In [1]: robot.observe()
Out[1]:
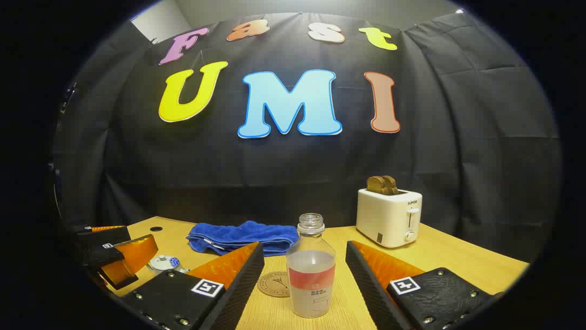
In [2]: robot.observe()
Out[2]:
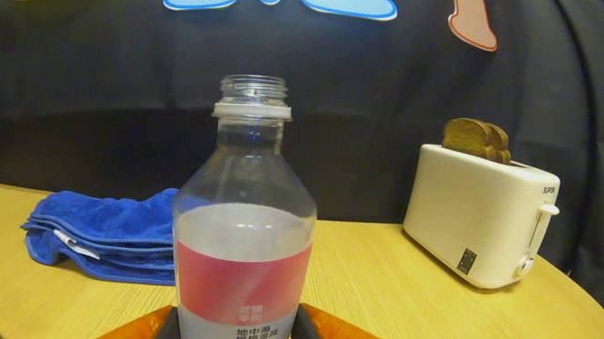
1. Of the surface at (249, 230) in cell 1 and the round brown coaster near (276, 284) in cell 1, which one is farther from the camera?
surface at (249, 230) in cell 1
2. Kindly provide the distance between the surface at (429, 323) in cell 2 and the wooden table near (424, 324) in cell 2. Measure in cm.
0.7
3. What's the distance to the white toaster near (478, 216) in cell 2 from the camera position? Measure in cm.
31.5
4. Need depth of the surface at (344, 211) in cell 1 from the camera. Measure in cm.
62.3
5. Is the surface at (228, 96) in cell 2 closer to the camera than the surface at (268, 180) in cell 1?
Yes.
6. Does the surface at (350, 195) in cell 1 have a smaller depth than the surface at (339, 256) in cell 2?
No.
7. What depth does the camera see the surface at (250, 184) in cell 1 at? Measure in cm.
63.0
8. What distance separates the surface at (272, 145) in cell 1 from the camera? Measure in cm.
63.6
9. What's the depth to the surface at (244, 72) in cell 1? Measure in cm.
65.3
